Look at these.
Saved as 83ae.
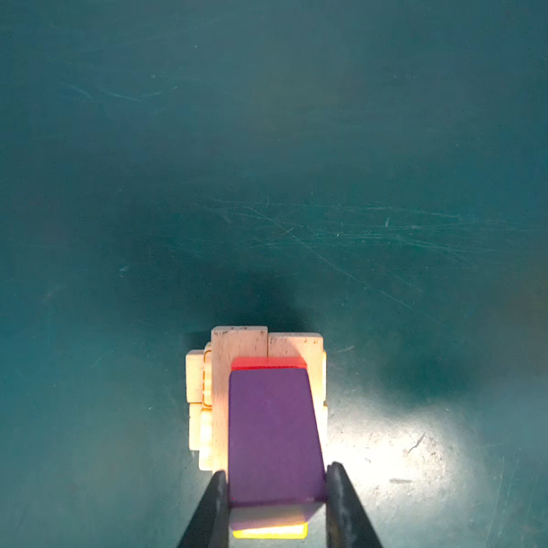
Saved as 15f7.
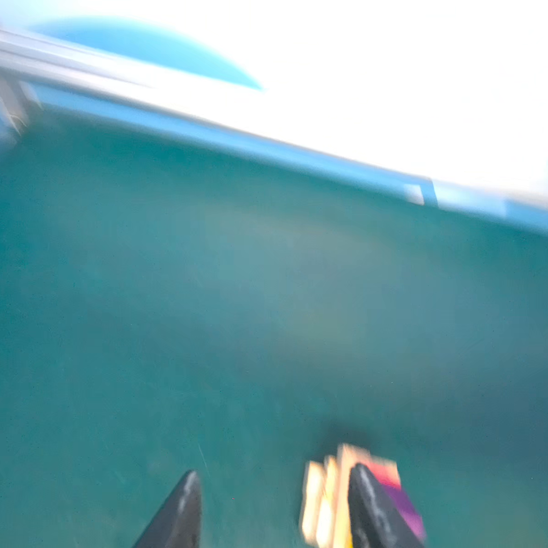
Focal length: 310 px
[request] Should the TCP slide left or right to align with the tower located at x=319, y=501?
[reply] right
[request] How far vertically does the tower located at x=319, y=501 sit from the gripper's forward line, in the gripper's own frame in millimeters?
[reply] 171 mm down
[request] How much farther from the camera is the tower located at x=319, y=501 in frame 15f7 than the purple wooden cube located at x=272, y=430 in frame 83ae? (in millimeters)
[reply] 159 mm
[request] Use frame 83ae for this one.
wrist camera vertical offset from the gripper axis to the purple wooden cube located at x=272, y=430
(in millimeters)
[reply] 5 mm up
